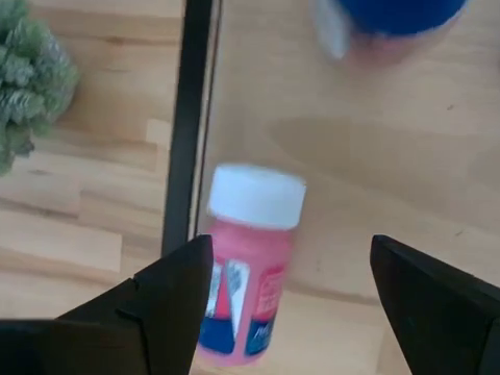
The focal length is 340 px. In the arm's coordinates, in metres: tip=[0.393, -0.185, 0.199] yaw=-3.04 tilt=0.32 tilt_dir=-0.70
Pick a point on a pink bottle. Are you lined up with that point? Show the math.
Pink bottle: pixel (256, 199)
Going straight down, the gripper lands at: (310, 215)
Gap right in the picture: about -0.017 m
Gap up in the picture: about 0.013 m
Picture right, in the arm's axes = (cos(yaw), sin(yaw)) = (cos(-3.04), sin(-3.04)) = (-0.995, -0.101)
Picture up, in the arm's axes = (-sin(yaw), cos(yaw)) = (0.101, -0.995)
Move = gap right * picture right + gap up * picture up = -0.017 * (-0.995, -0.101) + 0.013 * (0.101, -0.995) = (0.018, -0.011) m
Target = tip + move = (0.393, -0.185) + (0.018, -0.011) = (0.411, -0.196) m
Distance to move = sqrt(0.018^2 + (-0.011)^2) = 0.021 m
Lined up (within 0.02 m)? 0.021 >= 0.02, so no
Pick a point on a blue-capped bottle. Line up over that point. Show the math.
Blue-capped bottle: pixel (374, 31)
Going straight down, the gripper lands at: (310, 215)
Gap right in the picture: about 0.020 m
Gap up in the picture: about 0.061 m
Picture right, in the arm's axes = (cos(yaw), sin(yaw)) = (cos(-3.04), sin(-3.04)) = (-0.995, -0.101)
Picture up, in the arm's axes = (-sin(yaw), cos(yaw)) = (0.101, -0.995)
Move = gap right * picture right + gap up * picture up = 0.020 * (-0.995, -0.101) + 0.061 * (0.101, -0.995) = (-0.014, -0.063) m
Target = tip + move = (0.393, -0.185) + (-0.014, -0.063) = (0.379, -0.248) m
Distance to move = sqrt((-0.014)^2 + (-0.063)^2) = 0.065 m
Already lined up (within 0.02 m)? 0.065 >= 0.02, so no
